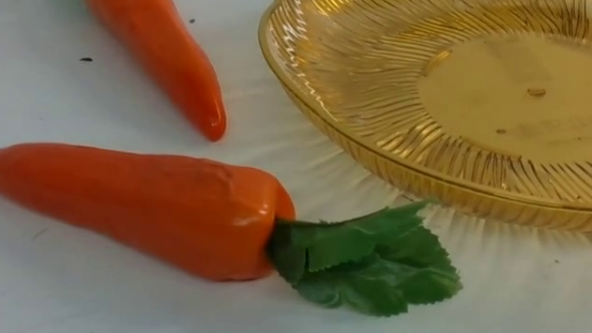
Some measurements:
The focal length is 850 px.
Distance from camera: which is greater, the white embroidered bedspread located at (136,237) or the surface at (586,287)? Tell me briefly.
I can't spot any white embroidered bedspread.
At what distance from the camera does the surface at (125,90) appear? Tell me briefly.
The camera is separated from the surface at (125,90) by 0.406 metres.
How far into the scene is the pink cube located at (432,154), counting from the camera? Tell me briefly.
I'd need a view that shows the pink cube, and this one doesn't.
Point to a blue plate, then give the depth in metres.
I can't tell, because I don't see any blue plate.
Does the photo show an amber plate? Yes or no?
yes
